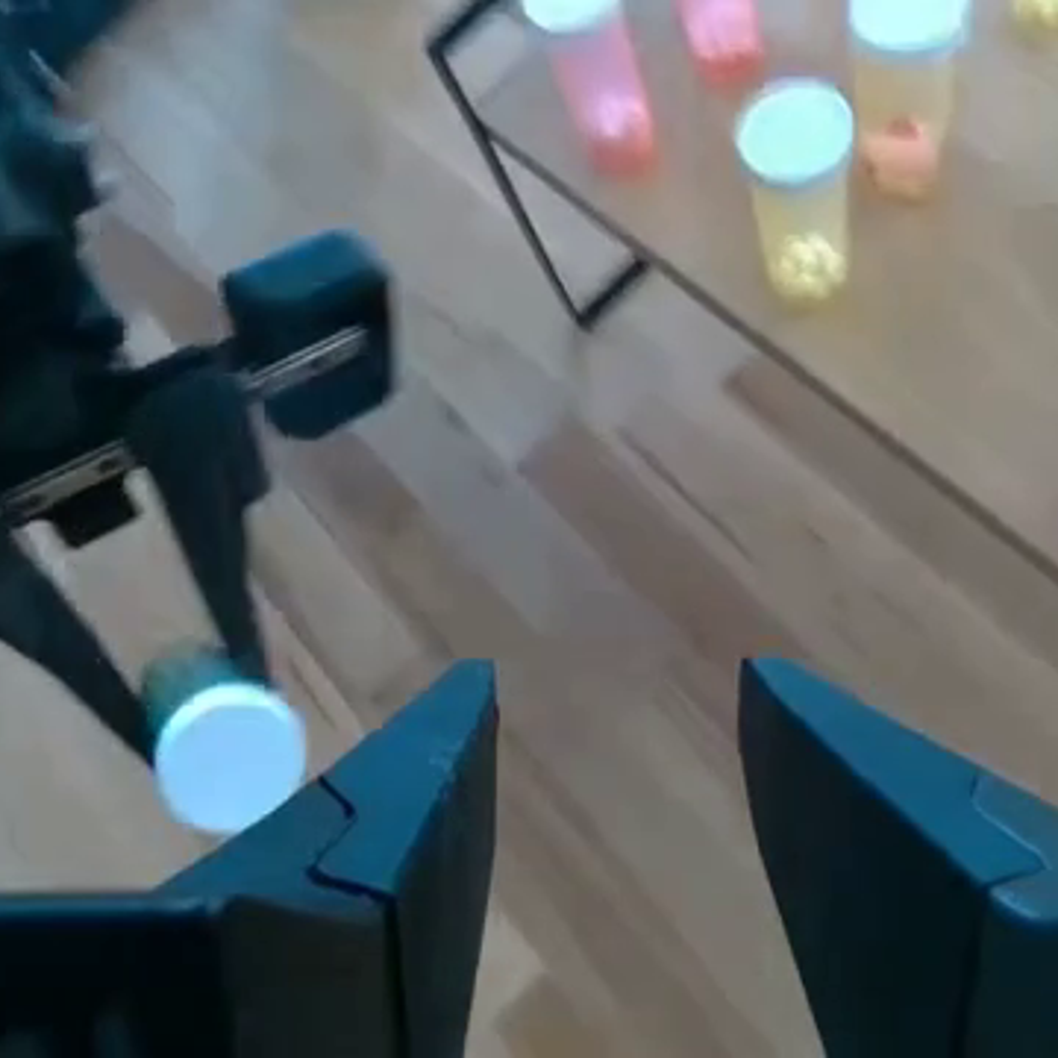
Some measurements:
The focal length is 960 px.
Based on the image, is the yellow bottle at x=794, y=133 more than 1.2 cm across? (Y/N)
Y.
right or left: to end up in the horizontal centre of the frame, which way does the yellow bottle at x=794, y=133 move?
left
